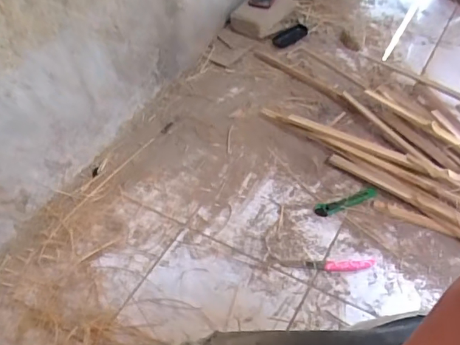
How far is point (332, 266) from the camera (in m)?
0.939
